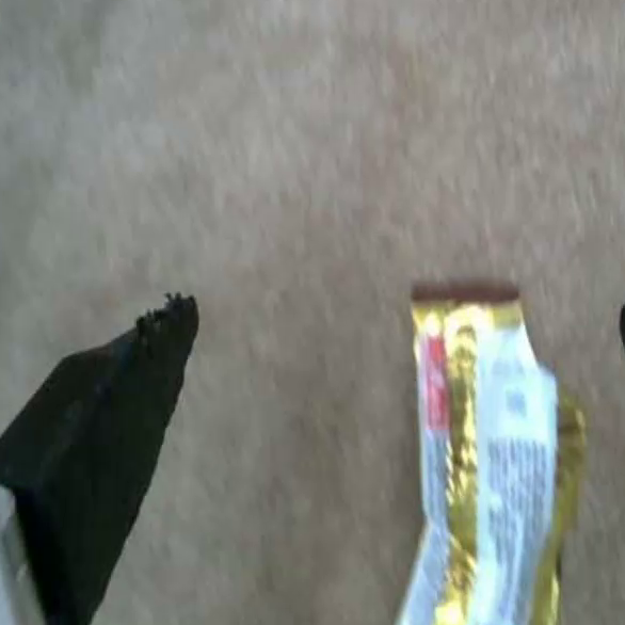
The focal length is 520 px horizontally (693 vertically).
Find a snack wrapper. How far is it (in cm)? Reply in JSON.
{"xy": [491, 466], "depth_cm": 23.2}
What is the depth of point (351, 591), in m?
0.255
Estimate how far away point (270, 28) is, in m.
0.386
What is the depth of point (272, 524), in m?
0.276
